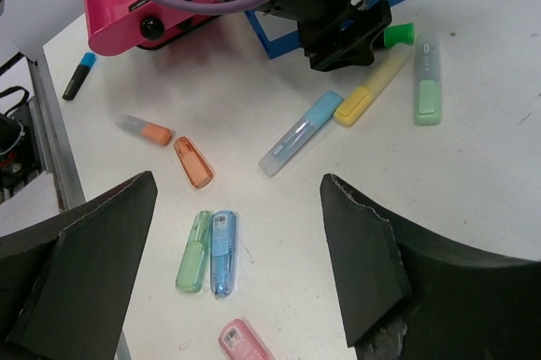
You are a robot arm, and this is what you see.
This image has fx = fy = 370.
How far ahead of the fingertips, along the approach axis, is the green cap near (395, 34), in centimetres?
I'd say 28.0 centimetres.
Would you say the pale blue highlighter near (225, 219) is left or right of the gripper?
The pale blue highlighter near (225, 219)? left.
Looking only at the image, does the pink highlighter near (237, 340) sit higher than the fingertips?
No.
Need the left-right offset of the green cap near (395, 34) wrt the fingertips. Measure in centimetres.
Should be 16.8 centimetres to the right.
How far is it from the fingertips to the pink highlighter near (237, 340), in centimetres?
roughly 22.7 centimetres
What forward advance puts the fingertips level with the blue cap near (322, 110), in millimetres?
Estimated 201 millimetres.
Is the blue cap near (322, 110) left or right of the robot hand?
Right, no doubt.
